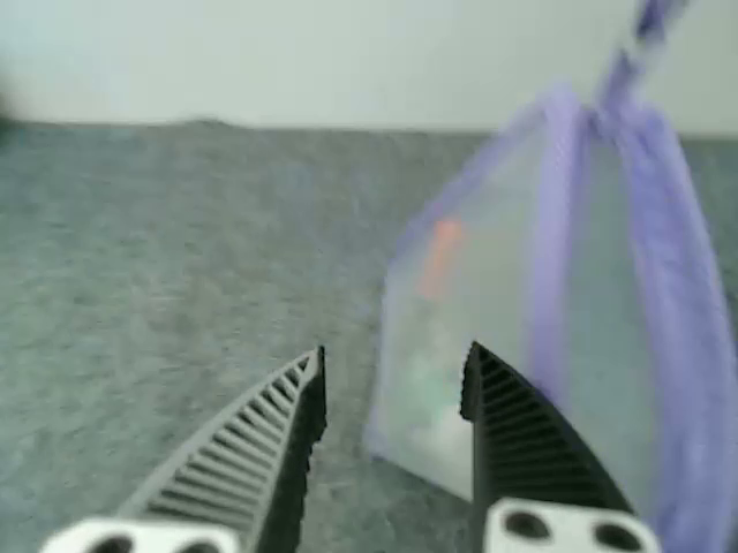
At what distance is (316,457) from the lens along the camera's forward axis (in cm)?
30.9

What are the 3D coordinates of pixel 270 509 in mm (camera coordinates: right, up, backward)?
(-15, -36, -80)

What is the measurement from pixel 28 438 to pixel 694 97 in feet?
2.006

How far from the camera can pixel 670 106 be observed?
50.8 centimetres

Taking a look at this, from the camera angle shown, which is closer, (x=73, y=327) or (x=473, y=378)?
(x=473, y=378)

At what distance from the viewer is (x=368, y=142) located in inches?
19.30

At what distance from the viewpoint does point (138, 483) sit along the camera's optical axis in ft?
0.958

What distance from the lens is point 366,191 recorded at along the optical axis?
0.450m

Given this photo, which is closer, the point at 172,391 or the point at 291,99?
the point at 172,391

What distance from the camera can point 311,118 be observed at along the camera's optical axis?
48.6 centimetres

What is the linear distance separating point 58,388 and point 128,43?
0.275 m

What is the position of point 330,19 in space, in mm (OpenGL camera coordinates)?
(-29, 205, -415)

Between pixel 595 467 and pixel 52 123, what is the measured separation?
0.521m

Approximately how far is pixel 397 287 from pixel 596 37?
0.925ft

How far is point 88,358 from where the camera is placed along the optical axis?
0.333 m

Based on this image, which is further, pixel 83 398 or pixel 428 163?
pixel 428 163

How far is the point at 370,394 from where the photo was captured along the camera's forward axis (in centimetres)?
33.7
